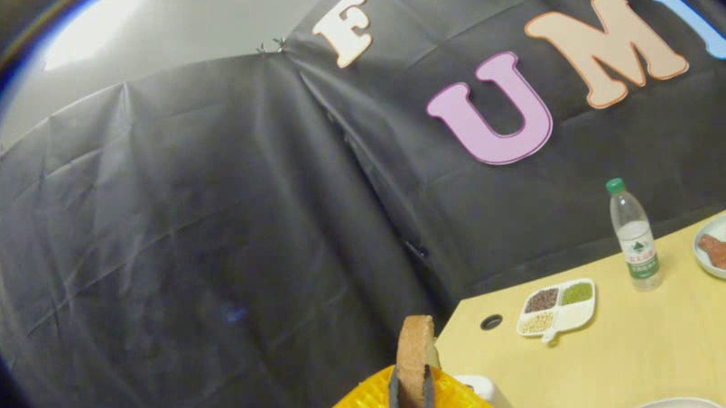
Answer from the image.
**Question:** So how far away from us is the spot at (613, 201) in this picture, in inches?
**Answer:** 14.7 in

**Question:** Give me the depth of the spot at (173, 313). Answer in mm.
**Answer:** 548 mm

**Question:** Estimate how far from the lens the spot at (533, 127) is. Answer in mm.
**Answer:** 720 mm

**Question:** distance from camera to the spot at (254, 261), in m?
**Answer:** 0.731 m

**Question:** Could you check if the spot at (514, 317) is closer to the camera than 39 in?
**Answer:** yes

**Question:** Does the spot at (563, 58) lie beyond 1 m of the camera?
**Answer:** no

